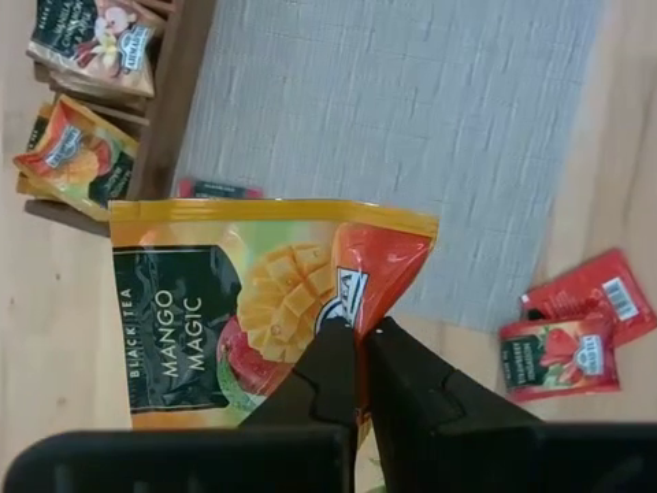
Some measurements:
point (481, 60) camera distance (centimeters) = 32
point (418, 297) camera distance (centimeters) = 34
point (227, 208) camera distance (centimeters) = 11
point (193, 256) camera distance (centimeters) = 11
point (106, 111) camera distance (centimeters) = 30
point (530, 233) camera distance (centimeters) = 33
